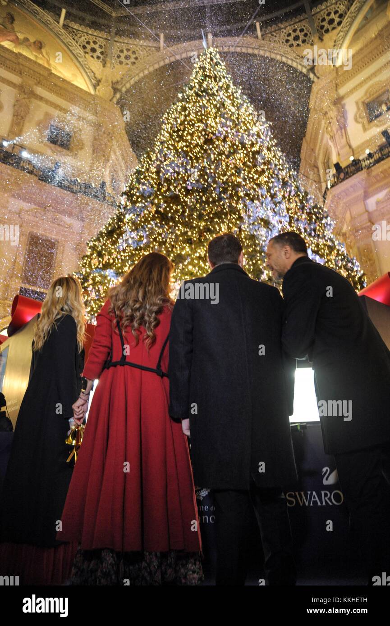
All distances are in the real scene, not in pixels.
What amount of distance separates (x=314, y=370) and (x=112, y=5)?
10886 mm

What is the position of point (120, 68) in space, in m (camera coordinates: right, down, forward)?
(-1.81, -5.94, 9.82)

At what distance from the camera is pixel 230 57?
9539 mm

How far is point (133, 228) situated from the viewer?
639cm

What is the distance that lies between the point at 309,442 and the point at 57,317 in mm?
1865

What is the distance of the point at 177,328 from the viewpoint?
195cm

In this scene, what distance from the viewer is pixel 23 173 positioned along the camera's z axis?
9.12m

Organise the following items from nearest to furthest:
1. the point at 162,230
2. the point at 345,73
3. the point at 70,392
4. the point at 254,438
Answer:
1. the point at 254,438
2. the point at 70,392
3. the point at 162,230
4. the point at 345,73

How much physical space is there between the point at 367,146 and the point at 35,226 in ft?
24.2

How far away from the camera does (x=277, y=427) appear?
5.83 feet

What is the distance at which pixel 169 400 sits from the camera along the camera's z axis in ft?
6.24

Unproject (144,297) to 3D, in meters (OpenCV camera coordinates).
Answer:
(-0.27, -0.08, 2.19)

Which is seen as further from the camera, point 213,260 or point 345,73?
point 345,73

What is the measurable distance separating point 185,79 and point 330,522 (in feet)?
33.1

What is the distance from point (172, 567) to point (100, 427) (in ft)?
2.36

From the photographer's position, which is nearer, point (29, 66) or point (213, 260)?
point (213, 260)

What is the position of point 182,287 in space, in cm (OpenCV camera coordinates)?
(-6, -13, 206)

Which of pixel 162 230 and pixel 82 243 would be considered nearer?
pixel 162 230

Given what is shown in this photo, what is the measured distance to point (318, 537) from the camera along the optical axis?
2379 mm

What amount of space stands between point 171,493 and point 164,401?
424 millimetres

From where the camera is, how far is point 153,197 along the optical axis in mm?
6496

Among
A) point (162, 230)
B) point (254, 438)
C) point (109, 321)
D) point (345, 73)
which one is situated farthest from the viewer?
point (345, 73)

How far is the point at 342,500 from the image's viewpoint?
2.44 m
